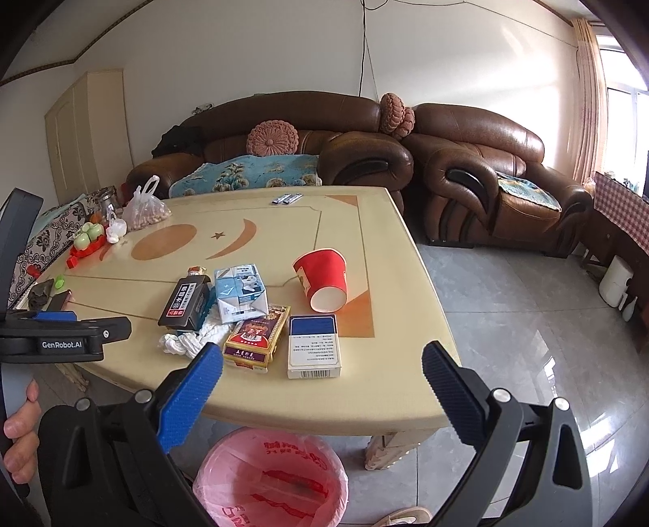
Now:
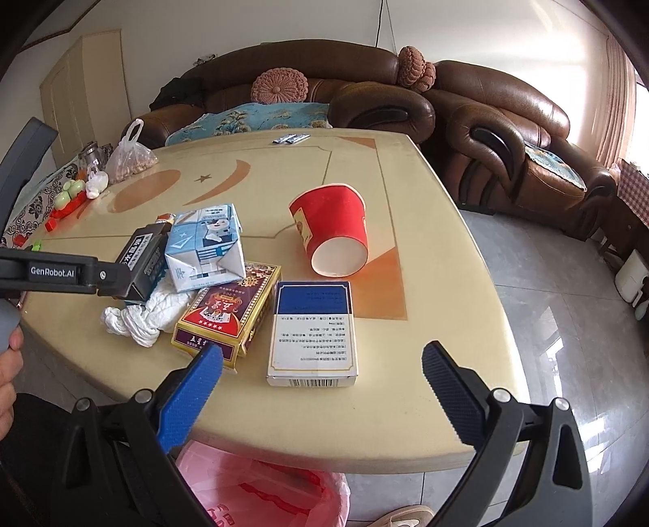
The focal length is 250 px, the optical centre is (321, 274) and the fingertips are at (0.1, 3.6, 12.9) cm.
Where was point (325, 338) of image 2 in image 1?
[321, 347]
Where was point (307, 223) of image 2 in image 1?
[306, 278]
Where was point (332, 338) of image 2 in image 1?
[325, 347]
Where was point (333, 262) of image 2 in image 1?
[324, 303]
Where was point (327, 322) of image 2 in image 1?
[322, 338]
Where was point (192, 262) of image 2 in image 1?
[234, 304]
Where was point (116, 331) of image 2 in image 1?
[174, 351]
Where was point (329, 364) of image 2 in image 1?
[324, 361]
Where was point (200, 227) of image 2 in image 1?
[237, 281]
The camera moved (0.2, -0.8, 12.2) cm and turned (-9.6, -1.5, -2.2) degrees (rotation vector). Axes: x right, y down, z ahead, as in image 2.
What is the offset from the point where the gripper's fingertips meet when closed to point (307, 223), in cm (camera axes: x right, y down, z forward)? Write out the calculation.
Same point in image 1: (306, 278)
Lens distortion: small
With the camera's turn undone = (306, 278) rotated by (9.6, 1.5, 2.2) degrees = (313, 235)
Shift in y = 235 - 223 = 12 px
Pixels from centre = 235 - 274 = -39 px
Depth = (focal length × move down - pixels from centre × move ahead) / shift = (250 × (-0.8) - (-39) × 12.2) / 12 = (-200 - (-475.8)) / 12 = 275.8 / 12 = 23.0 cm
Right of the camera = (x - centre x) × depth / focal length = (307 - 321) × 23.0 / 250 = -1.3 cm
Down from the camera = (y - centre y) × depth / focal length = (223 - 274) × 23.0 / 250 = -4.7 cm
From the fingertips = (right, down, depth) - fingertips = (-1.3, -4.7, 23.0) - (0.1, 3.6, 12.9) = (-1.4, -8.3, 10.1) cm
If I closed now, would that point be between the fingertips? no
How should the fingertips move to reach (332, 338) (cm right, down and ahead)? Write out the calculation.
Same point in image 1: (325, 347)
Lens distortion: small
With the camera's turn undone = (325, 347) rotated by (9.6, 1.5, 2.2) degrees = (329, 304)
Shift in y = 304 - 338 = -34 px
Pixels from centre = 304 - 274 = 30 px
Depth = (focal length × move down - pixels from centre × move ahead) / shift = (250 × (-0.8) - 30 × 12.2) / (-34) = (-200 - 366) / (-34) = -566 / (-34) = 16.6 cm
Right of the camera ≈ 0.7 cm
Down from the camera ≈ 4.4 cm
From the fingertips = (right, down, depth) - fingertips = (0.7, 4.4, 16.6) - (0.1, 3.6, 12.9) = (0.6, 0.8, 3.7) cm
If I closed now, would that point be between the fingertips? no
